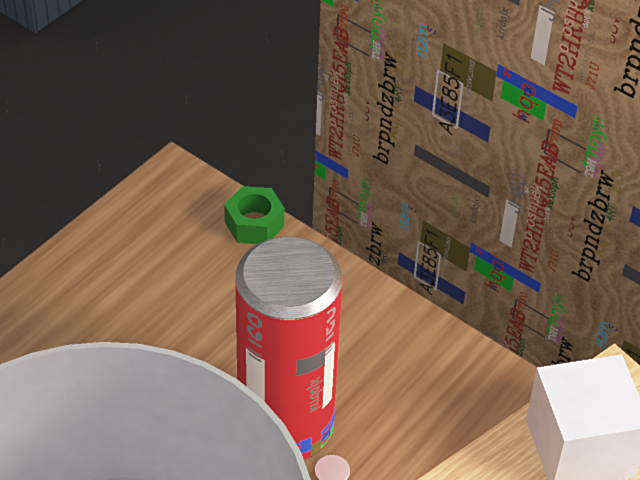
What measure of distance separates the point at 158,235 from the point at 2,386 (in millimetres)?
225

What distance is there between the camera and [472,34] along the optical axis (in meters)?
1.03

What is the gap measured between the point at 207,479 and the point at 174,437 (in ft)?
0.11

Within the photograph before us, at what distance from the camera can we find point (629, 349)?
1121 millimetres

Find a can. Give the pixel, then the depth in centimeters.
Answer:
(291,334), 77.0 centimeters

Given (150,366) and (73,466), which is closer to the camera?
(150,366)

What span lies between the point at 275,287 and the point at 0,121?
1179mm

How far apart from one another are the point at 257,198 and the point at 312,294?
215 mm

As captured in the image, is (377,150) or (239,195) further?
(377,150)

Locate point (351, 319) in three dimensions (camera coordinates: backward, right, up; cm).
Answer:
(-92.7, 1.9, -4.7)

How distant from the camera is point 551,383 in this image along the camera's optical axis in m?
0.84

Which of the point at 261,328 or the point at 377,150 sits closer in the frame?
the point at 261,328

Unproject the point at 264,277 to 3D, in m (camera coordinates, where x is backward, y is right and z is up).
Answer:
(-0.772, -0.027, -0.018)

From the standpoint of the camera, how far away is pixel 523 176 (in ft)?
3.56

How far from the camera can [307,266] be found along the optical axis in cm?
77.8

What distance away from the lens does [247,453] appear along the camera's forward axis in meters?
0.78

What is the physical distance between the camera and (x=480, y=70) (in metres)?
1.05

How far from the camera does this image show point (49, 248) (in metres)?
0.96
